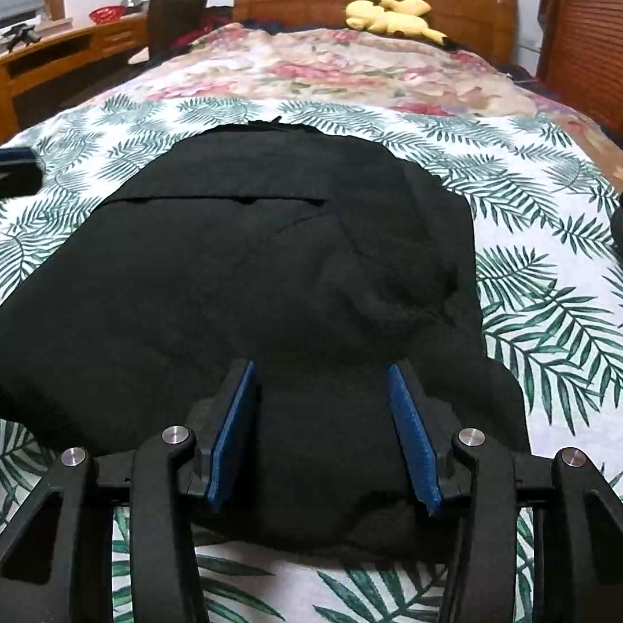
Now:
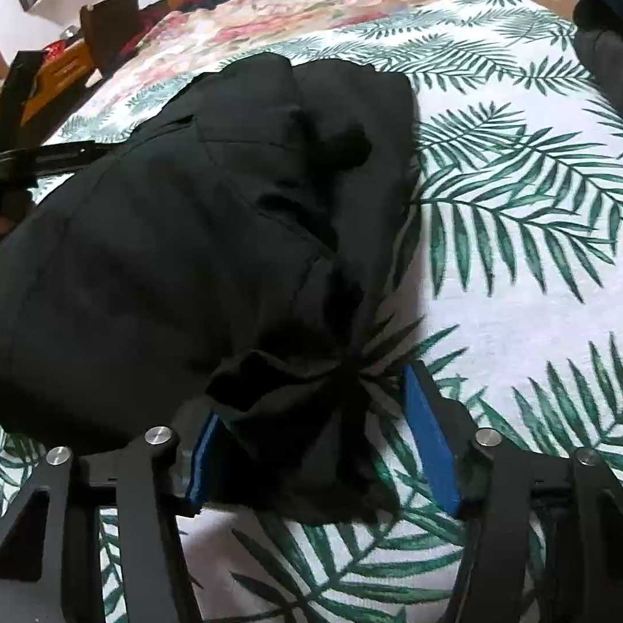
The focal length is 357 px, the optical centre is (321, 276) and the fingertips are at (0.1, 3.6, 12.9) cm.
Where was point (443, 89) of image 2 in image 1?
[495, 222]
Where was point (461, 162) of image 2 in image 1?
[505, 301]
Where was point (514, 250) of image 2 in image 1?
[534, 387]
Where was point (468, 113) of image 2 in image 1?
[513, 254]
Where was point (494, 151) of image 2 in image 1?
[530, 298]
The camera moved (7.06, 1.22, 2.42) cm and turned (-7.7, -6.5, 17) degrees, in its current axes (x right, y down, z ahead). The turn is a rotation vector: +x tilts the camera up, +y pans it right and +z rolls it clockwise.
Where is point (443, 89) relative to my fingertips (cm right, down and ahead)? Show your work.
Same point in image 1: (495, 222)
Lens distortion: large, but it has little effect on this depth
Without the rotation = (495, 222) rotated by (7.7, 6.5, -17) degrees = (522, 106)
Shift in x = 522 - 443 = 79 px
Pixels from centre = 522 - 321 = 201 px
Depth = (focal length * move right - pixels from centre * move ahead) / shift = (357 * 7.06 - 201 * 2.42) / 79 = (2520.42 - 486.42) / 79 = 2034 / 79 = 25.7 cm
Right of the camera ≈ 10.3 cm
Down from the camera ≈ -15.7 cm
From the fingertips = (right, down, depth) - fingertips = (10.3, -15.7, 25.7) - (0.1, 3.6, 12.9) = (10.2, -19.3, 12.8) cm
Would closing now pinch that exact spot? no
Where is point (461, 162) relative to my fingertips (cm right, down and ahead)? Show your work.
Same point in image 1: (505, 301)
Lens distortion: too large to triangulate
Estimated depth ≈ 18.8 cm
Right of the camera ≈ 8.1 cm
Down from the camera ≈ -6.6 cm
From the fingertips = (right, down, depth) - fingertips = (8.1, -6.6, 18.8) - (0.1, 3.6, 12.9) = (8.0, -10.2, 5.9) cm
Would closing now pinch that exact spot? no
